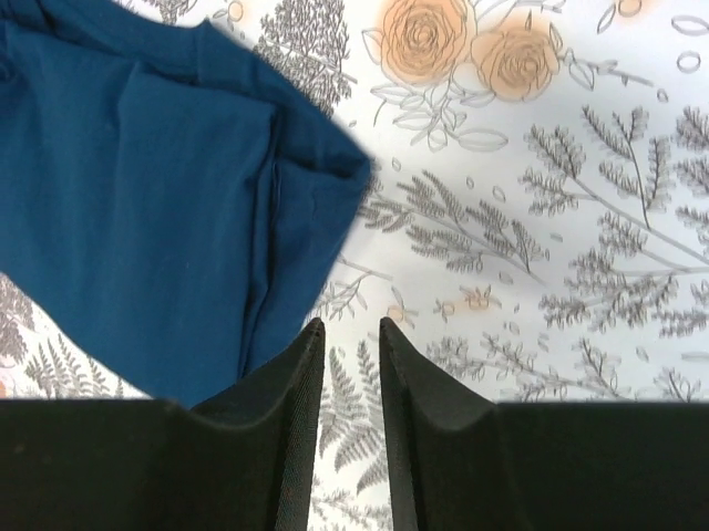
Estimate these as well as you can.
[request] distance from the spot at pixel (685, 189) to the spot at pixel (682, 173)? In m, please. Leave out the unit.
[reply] 0.006
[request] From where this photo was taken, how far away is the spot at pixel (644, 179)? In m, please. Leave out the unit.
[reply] 0.159
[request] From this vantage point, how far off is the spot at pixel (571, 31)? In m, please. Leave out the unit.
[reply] 0.157
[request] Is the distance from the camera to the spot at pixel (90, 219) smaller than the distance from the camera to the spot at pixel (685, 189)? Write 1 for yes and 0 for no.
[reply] 0
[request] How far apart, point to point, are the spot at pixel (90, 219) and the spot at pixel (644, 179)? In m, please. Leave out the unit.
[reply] 0.296
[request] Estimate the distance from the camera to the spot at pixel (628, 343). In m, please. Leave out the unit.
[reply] 0.176
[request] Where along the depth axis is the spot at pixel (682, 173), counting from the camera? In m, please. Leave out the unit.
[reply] 0.154
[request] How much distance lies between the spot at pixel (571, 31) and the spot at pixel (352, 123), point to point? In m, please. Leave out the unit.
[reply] 0.094
